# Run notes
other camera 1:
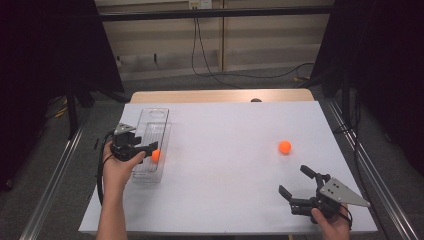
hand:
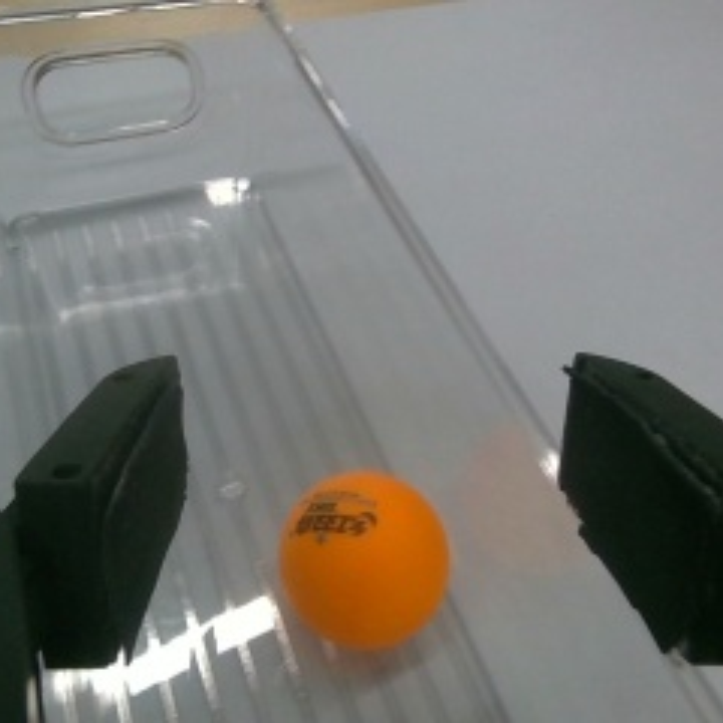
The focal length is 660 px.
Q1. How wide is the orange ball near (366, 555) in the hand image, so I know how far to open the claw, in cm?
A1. Approximately 4.0 centimetres.

